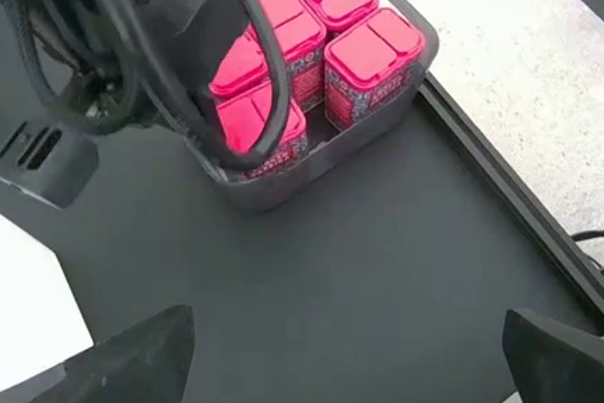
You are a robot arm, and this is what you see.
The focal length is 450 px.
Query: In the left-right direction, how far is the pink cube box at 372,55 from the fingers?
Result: Right 32 millimeters
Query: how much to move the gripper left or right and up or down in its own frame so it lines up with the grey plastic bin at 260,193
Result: Left 50 millimeters and down 27 millimeters
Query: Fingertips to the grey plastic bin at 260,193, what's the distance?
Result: Approximately 246 millimeters
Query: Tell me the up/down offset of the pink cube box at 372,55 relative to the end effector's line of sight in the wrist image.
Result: Up 70 millimeters
